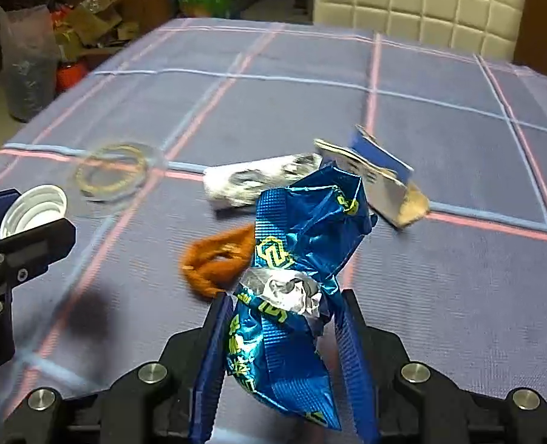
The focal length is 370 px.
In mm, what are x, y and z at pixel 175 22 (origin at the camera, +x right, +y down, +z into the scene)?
(-167, -335, 553)

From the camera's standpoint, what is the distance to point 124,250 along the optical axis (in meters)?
0.22

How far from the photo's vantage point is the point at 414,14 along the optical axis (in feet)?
1.89

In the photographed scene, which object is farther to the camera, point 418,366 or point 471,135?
point 471,135

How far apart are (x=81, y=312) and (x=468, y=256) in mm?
236

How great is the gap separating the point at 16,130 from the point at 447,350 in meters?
2.42

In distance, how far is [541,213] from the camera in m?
0.24

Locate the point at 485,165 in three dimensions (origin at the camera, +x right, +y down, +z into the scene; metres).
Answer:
(0.178, -0.047, 0.277)

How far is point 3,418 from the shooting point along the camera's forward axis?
0.14 metres

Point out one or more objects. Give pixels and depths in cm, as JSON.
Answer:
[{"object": "blue foil wrapper", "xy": [303, 263], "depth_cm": 11.0}]

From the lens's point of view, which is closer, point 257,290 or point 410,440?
point 410,440

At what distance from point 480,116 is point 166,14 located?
2275 millimetres

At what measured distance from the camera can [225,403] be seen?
159mm

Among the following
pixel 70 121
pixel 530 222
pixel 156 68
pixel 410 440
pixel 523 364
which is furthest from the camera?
pixel 156 68

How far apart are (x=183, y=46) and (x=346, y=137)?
29.8 cm

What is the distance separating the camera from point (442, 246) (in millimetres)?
220

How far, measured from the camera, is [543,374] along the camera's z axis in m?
0.15

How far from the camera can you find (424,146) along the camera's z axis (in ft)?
0.96
